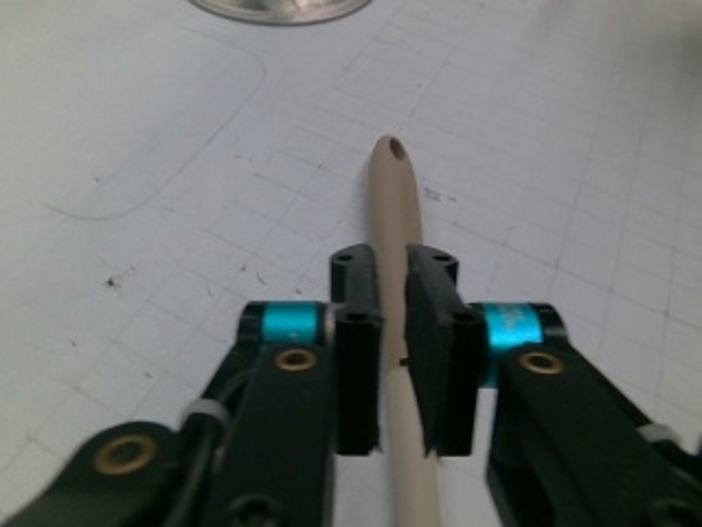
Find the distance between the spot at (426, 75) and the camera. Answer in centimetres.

28.2 cm.

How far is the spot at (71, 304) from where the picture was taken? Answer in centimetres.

18.2 cm.

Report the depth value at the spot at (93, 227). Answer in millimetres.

203 mm.

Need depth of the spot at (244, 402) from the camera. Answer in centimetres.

6.1 cm.

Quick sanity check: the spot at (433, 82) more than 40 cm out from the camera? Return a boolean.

False

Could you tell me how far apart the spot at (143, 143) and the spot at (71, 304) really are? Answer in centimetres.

9.0 cm.

